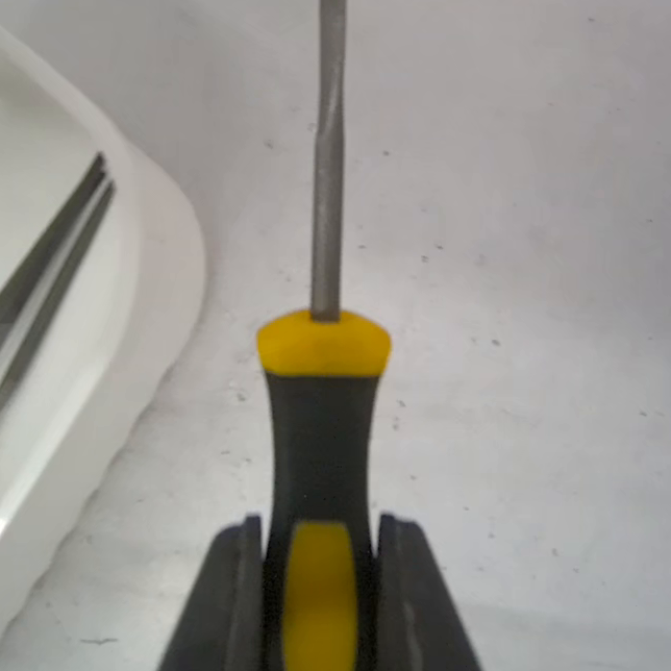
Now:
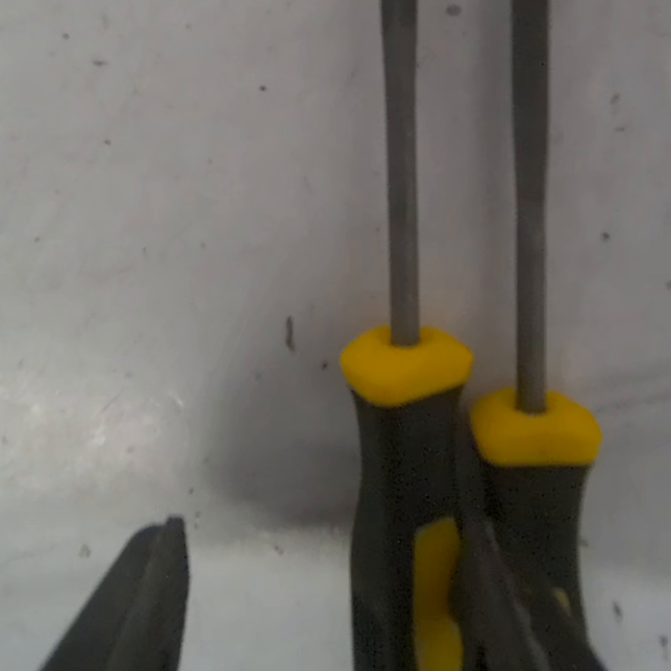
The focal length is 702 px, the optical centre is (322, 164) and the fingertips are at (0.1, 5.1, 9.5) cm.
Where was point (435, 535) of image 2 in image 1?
out of view
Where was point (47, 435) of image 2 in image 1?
[632, 592]
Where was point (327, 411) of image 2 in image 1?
out of view
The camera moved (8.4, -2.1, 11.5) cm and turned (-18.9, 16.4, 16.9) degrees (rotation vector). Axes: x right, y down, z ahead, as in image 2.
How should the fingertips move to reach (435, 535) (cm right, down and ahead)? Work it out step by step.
In image 1: out of view, so can't triangulate
Depth ≈ 9.7 cm
Right of the camera ≈ 1.6 cm
Down from the camera ≈ 4.8 cm
From the fingertips = (right, down, depth) - fingertips = (1.6, 4.8, 9.7) - (0.1, 5.1, 9.5) = (1.5, -0.3, 0.2) cm
If I closed now, would that point be between the fingertips? yes
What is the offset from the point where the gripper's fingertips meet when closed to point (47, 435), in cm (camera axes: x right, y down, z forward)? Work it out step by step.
In image 1: (632, 592)
Lens distortion: small
Corrected for the turn = (632, 592) rotated by (18.9, -16.4, -16.9) degrees = (453, 240)
Disparity in x = 453 - 47 = 406 px
Pixels from centre = 453 - 322 = 131 px
Depth = (focal length · move right - pixels from centre · move ahead) / disparity = (702 · 8.4 - 131 · 11.5) / 406 = (5896.8 - 1506.5) / 406 = 4390.3 / 406 = 10.8 cm
Right of the camera ≈ -4.2 cm
Down from the camera ≈ 3.9 cm
From the fingertips = (right, down, depth) - fingertips = (-4.2, 3.9, 10.8) - (0.1, 5.1, 9.5) = (-4.3, -1.2, 1.3) cm
If I closed now, would that point be between the fingertips? no
